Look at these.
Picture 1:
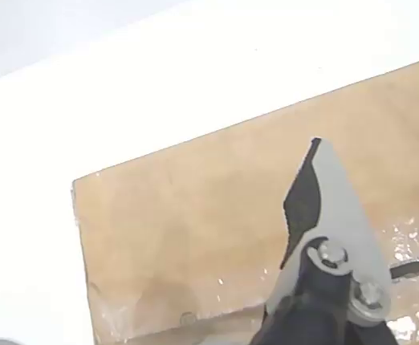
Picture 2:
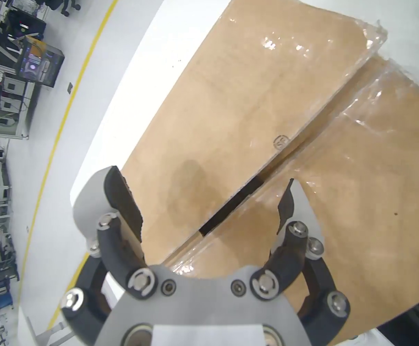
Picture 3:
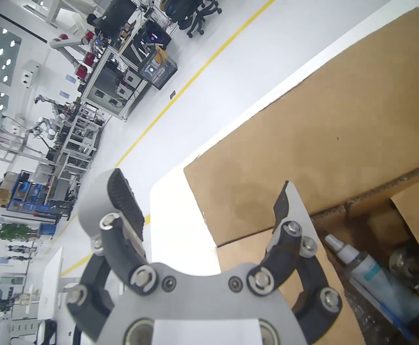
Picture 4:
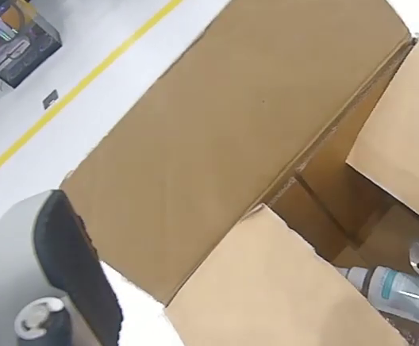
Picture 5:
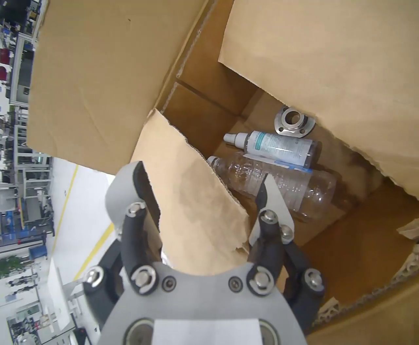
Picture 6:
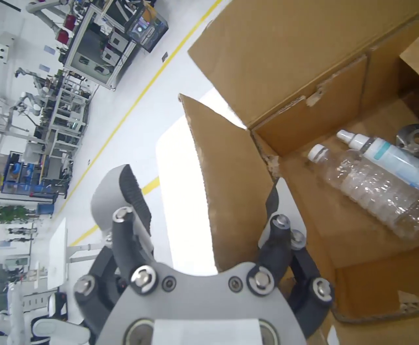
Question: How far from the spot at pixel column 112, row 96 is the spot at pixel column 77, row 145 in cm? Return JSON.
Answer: {"estimate_cm": 204.6}

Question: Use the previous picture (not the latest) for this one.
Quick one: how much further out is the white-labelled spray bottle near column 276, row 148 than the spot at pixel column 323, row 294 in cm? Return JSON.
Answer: {"estimate_cm": 15.8}

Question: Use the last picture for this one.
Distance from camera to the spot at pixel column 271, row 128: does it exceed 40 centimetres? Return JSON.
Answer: {"estimate": false}

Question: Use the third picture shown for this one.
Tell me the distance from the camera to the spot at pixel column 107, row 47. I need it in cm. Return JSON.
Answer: {"estimate_cm": 224.5}

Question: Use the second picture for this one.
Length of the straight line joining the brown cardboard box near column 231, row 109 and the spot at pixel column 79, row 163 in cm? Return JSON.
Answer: {"estimate_cm": 212.1}

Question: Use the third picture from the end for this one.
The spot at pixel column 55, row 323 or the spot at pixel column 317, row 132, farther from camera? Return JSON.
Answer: {"estimate": "spot at pixel column 317, row 132"}

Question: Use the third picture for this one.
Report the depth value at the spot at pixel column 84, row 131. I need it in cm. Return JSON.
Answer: {"estimate_cm": 416.6}

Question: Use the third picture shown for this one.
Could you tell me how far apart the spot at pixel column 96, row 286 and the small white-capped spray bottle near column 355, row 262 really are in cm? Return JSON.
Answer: {"estimate_cm": 30.0}

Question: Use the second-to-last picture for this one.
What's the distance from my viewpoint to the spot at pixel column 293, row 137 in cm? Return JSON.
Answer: {"estimate_cm": 21.6}

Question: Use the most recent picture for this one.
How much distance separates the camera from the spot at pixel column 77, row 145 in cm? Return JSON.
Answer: {"estimate_cm": 405.0}

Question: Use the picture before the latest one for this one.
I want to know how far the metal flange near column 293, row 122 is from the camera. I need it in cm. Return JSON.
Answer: {"estimate_cm": 23.4}

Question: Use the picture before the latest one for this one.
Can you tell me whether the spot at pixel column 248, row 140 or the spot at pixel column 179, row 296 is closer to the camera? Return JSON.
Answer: {"estimate": "spot at pixel column 179, row 296"}

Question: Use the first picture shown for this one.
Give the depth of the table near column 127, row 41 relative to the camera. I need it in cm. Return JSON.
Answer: {"estimate_cm": 57.2}

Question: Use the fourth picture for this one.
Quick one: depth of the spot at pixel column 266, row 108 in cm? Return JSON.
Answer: {"estimate_cm": 28.9}

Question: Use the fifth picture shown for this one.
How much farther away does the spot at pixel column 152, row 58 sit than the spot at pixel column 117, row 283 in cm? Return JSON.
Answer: {"estimate_cm": 7.9}

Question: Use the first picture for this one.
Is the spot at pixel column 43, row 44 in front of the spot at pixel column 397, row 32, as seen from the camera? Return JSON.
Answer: {"estimate": false}

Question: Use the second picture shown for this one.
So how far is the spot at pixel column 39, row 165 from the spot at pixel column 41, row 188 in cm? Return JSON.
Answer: {"estimate_cm": 34.6}

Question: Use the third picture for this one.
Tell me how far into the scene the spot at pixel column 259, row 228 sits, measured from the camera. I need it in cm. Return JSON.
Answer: {"estimate_cm": 17.7}

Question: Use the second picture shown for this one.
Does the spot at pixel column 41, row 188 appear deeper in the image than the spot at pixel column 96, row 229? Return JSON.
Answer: {"estimate": true}

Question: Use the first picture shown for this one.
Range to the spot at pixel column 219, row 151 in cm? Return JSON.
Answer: {"estimate_cm": 27.8}

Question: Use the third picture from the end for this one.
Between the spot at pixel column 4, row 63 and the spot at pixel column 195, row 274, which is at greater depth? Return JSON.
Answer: {"estimate": "spot at pixel column 4, row 63"}

